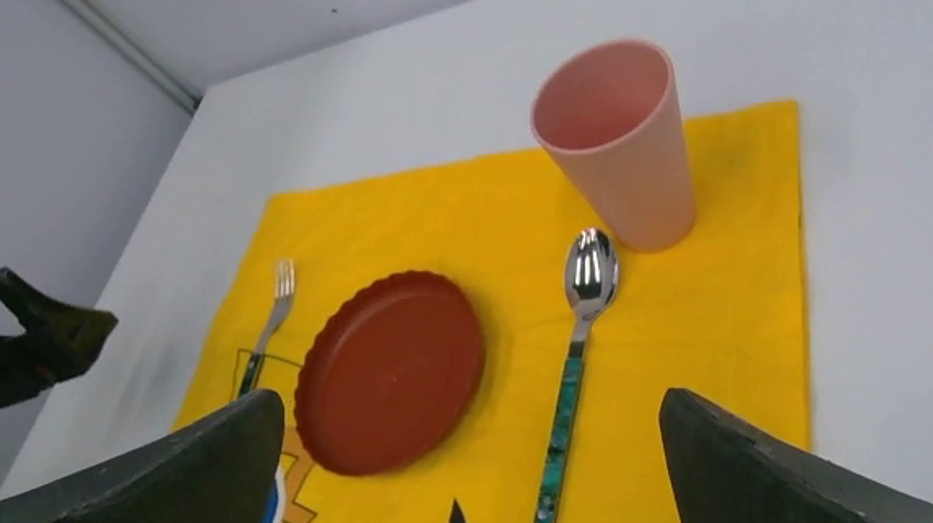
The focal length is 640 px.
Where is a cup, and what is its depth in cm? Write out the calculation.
Location: (607, 114)
Edges: (594, 48), (626, 245)
Apparent size = sqrt((626 - 594)^2 + (245 - 48)^2) = 200 px
Real size ≈ 13.1 cm
Depth = focal length * real size / apparent size = 640 * 13.1 / 200 = 41.9 cm
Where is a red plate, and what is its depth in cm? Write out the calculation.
Location: (390, 374)
Edges: (332, 470), (447, 279)
Apparent size = sqrt((447 - 332)^2 + (470 - 279)^2) = 223 px
Real size ≈ 17.2 cm
Depth = focal length * real size / apparent size = 640 * 17.2 / 223 = 49.4 cm
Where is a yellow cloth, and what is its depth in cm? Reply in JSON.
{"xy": [704, 317], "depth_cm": 40.9}
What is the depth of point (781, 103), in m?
0.46
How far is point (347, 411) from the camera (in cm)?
51.1
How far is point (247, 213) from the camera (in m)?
0.74
